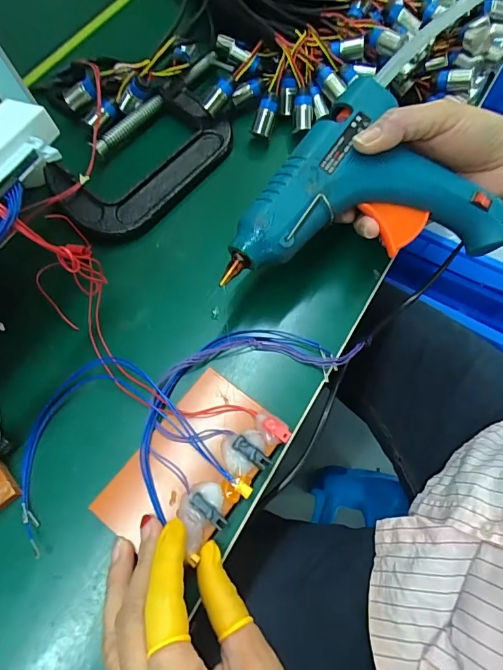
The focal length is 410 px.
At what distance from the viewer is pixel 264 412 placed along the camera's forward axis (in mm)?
280

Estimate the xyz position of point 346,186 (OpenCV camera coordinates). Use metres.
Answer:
(0.065, -0.101, 0.284)

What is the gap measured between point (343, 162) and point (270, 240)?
0.246 feet

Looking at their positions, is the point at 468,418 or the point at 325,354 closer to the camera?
the point at 325,354

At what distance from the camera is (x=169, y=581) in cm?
21.0

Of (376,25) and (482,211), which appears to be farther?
(376,25)

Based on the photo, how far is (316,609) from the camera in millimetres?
372

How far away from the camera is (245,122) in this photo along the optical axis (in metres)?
0.396

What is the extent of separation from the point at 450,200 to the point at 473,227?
25 millimetres

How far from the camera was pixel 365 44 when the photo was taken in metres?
0.371

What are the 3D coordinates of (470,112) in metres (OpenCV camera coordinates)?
(0.147, -0.149, 0.280)

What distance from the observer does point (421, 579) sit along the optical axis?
0.341m

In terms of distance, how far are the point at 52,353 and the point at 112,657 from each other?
7.86 inches

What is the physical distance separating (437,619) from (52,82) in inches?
23.38

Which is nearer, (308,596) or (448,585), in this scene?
(448,585)

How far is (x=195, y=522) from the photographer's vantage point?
25.3 centimetres

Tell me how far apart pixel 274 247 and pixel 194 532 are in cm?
18.5

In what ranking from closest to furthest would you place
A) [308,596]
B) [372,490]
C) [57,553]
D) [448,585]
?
[57,553] → [448,585] → [308,596] → [372,490]

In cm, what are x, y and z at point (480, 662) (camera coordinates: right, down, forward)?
(15.3, 21.9, 27.5)

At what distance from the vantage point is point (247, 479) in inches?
10.40

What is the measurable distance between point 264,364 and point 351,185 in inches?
5.51

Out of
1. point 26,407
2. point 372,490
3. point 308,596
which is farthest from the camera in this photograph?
point 372,490

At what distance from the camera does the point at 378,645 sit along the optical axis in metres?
0.343
